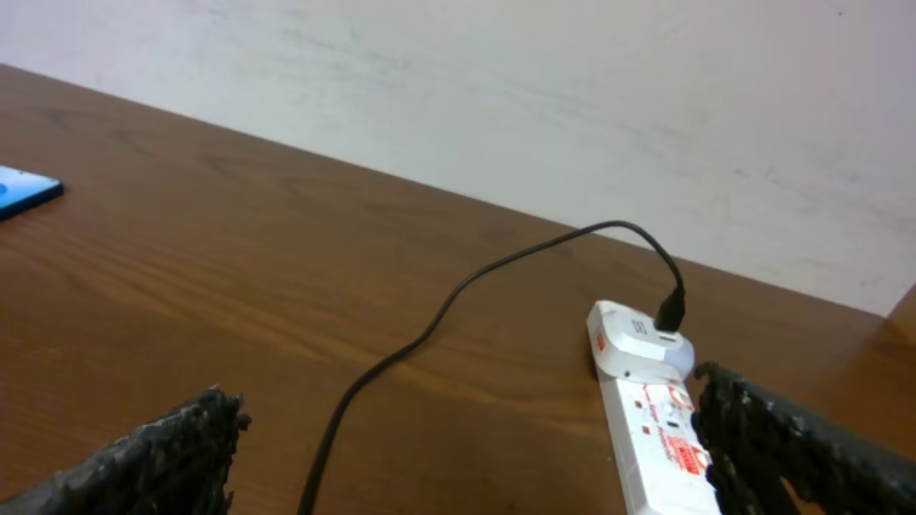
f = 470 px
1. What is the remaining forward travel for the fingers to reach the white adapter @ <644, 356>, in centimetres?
To be level with the white adapter @ <644, 356>, the gripper must still advance 19.8 centimetres.
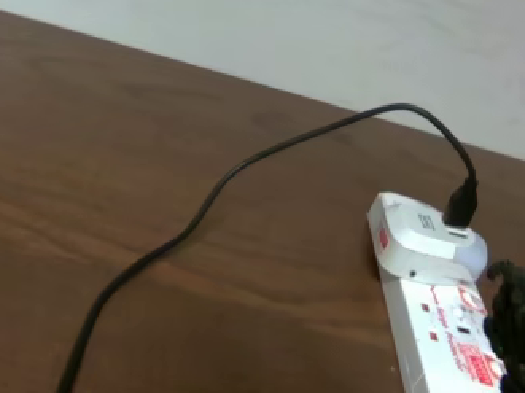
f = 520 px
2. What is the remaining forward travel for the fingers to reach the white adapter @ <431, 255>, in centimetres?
To be level with the white adapter @ <431, 255>, the gripper must still advance 19.8 centimetres.
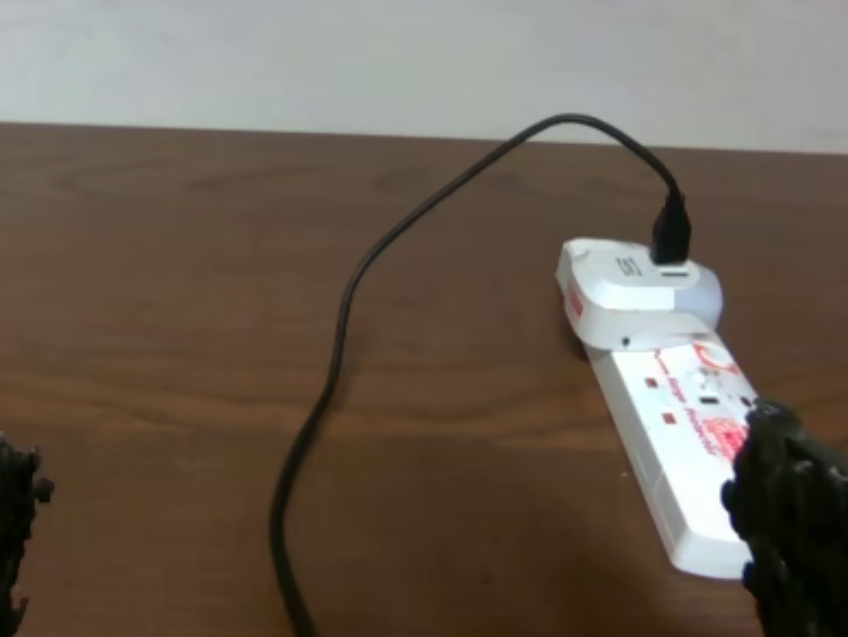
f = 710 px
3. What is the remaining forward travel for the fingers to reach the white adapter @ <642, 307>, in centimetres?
To be level with the white adapter @ <642, 307>, the gripper must still advance 21.0 centimetres.
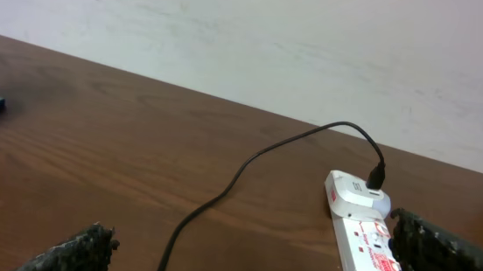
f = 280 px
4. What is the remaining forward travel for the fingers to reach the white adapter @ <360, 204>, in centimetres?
To be level with the white adapter @ <360, 204>, the gripper must still advance 19.7 centimetres.
